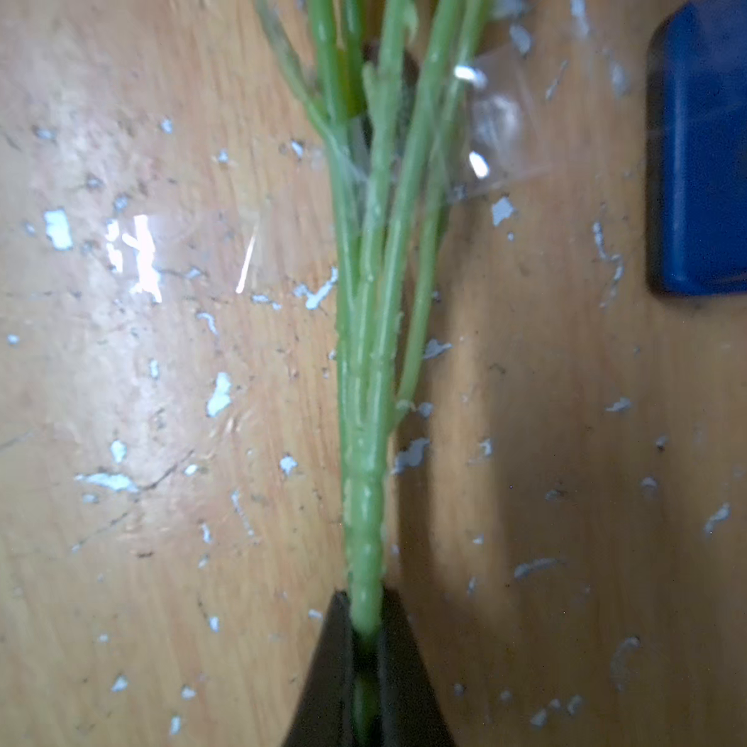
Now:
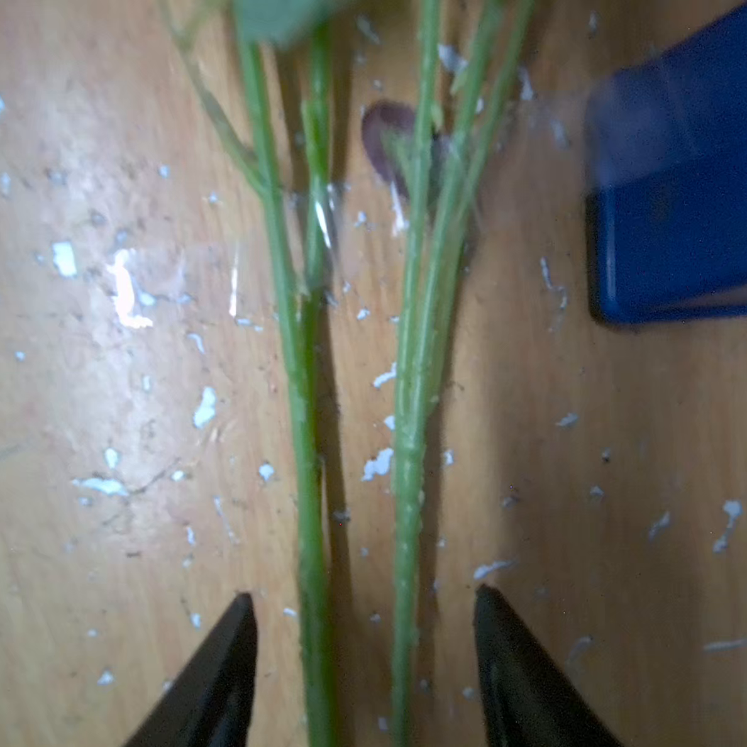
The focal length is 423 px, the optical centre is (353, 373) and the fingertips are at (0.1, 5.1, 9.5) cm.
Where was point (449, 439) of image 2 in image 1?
[488, 427]
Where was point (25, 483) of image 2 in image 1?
[25, 479]
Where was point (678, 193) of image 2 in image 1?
out of view
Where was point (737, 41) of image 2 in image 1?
out of view
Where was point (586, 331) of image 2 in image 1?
[643, 305]
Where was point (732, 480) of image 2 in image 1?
out of view
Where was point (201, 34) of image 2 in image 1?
out of view
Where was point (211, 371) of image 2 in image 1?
[225, 355]
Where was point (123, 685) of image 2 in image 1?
[138, 691]
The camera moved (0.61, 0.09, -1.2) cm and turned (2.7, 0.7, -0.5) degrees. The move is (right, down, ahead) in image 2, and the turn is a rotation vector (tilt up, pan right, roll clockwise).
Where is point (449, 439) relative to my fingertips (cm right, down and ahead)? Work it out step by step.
In image 1: (488, 427)
Lens distortion: small
Corrected for the turn = (488, 427) rotated by (-2.7, -0.7, 0.5) degrees = (483, 448)
Parallax in x = 483 - 449 = 34 px
Pixels from centre = 483 - 353 = 130 px
Depth = (focal length · move right - pixels from centre · move ahead) / parallax = (423 · 0.61 - 130 · (-1.2)) / 34 = (258.03 - (-156)) / 34 = 414.03 / 34 = 12.2 cm
Right of the camera = (x - centre x) · depth / focal length = (449 - 353) · 12.2 / 423 = 2.8 cm
Down from the camera = (y - centre y) · depth / focal length = (439 - 373) · 12.2 / 423 = 1.9 cm
Offset = (right, down, depth) - fingertips = (2.8, 1.9, 12.2) - (0.1, 5.1, 9.5) = (2.7, -3.2, 2.7) cm
Between the fingers? no
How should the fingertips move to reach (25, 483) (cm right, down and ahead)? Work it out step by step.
In image 1: (25, 479)
Lens distortion: small
Corrected for the turn = (25, 479) rotated by (-2.7, -0.7, 0.5) degrees = (11, 499)
Parallax in y = 499 - 483 = 16 px
Pixels from centre = 499 - 373 = 126 px
Depth = (focal length · move down - pixels from centre · move ahead) / parallax = (423 · 0.09 - 126 · (-1.2)) / 16 = (38.07 - (-151.2)) / 16 = 189.27 / 16 = 11.8 cm
Right of the camera ≈ -9.2 cm
Down from the camera ≈ 2.9 cm
Offset = (right, down, depth) - fingertips = (-9.2, 2.9, 11.8) - (0.1, 5.1, 9.5) = (-9.3, -2.2, 2.3) cm
Between the fingers? no
